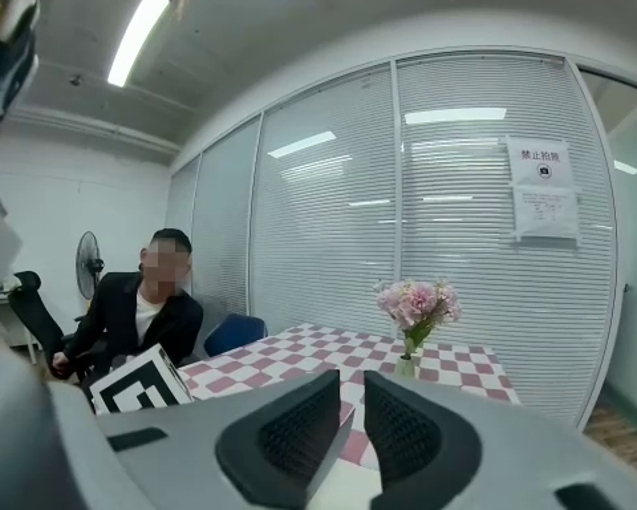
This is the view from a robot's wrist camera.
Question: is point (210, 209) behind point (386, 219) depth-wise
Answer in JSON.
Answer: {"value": true}

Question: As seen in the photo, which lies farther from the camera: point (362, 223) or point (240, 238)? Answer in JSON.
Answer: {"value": "point (240, 238)"}

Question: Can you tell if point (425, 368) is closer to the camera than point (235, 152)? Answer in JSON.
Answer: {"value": true}

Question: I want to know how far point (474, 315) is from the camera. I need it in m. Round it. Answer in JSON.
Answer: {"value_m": 0.68}

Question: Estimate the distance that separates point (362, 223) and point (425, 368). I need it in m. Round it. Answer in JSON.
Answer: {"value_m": 0.74}

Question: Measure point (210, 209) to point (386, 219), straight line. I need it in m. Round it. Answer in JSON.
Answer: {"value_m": 1.77}

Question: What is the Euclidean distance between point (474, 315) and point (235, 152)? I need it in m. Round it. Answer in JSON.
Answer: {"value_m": 2.19}

